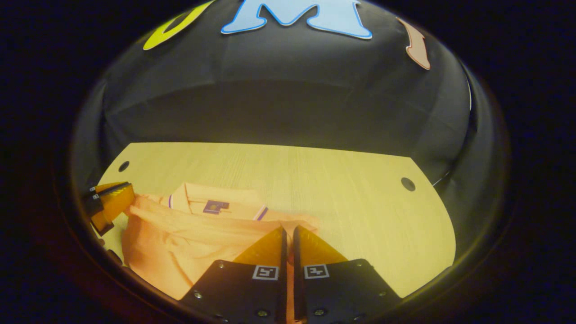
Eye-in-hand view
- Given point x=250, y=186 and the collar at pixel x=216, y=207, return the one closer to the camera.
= collar at pixel x=216, y=207
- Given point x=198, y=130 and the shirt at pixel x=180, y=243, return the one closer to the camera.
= shirt at pixel x=180, y=243
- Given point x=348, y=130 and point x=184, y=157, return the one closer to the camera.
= point x=184, y=157
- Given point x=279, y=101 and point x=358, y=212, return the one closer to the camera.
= point x=358, y=212
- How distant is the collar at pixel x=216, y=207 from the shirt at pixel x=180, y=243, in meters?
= 0.098
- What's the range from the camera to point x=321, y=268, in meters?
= 0.063
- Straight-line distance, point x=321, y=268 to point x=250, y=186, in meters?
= 0.210
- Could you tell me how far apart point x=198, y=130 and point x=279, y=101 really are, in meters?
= 0.239
